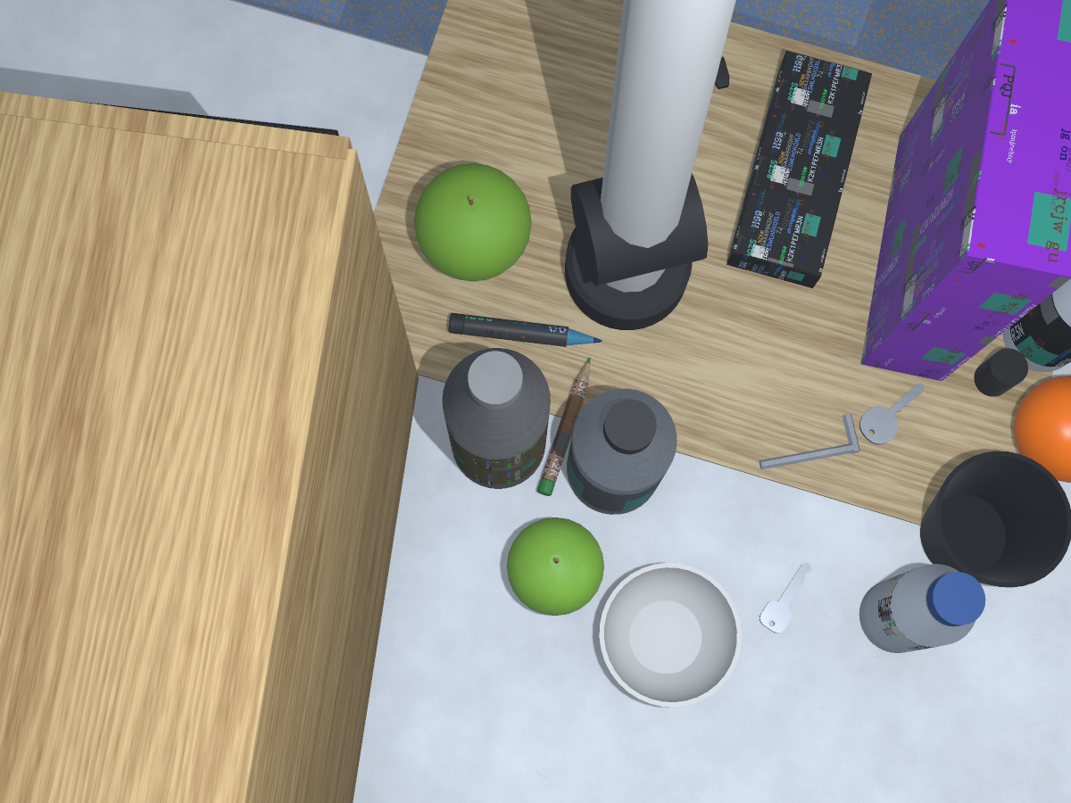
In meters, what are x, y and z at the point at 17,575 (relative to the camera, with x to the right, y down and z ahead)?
(-0.197, 0.067, 0.550)

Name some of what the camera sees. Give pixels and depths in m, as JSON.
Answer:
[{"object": "bottle", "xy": [497, 417], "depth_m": 0.812}, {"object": "box", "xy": [800, 169], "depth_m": 0.988}]

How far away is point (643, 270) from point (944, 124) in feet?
0.667

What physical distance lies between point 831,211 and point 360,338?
0.430m

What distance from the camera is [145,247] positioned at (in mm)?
579

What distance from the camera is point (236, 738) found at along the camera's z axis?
53.8 cm

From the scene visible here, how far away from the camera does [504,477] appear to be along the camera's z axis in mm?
923

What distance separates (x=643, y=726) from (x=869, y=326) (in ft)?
1.014

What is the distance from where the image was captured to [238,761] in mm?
537

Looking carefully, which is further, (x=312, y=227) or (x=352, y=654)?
(x=352, y=654)

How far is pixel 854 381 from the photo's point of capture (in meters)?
0.986

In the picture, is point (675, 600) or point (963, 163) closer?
point (963, 163)

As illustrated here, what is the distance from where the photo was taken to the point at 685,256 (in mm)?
888

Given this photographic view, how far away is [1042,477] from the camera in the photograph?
897 mm

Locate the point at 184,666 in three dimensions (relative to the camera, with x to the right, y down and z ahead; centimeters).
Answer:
(-13.2, 10.0, 54.4)

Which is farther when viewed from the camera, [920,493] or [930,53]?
[930,53]

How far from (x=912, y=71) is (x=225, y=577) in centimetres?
164.9

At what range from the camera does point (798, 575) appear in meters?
0.956
